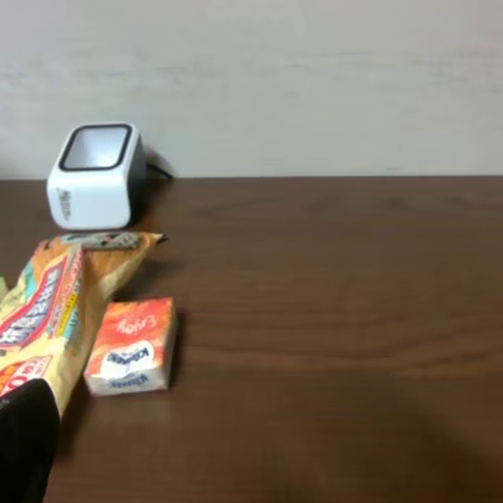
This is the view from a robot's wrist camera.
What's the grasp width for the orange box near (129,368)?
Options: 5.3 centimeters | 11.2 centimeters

5.3 centimeters

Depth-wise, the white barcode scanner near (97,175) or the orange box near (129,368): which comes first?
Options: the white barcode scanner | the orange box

the orange box

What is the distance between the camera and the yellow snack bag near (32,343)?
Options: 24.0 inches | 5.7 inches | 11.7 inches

11.7 inches

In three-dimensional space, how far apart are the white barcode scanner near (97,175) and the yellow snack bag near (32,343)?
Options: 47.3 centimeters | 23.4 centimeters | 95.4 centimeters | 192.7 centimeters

23.4 centimeters

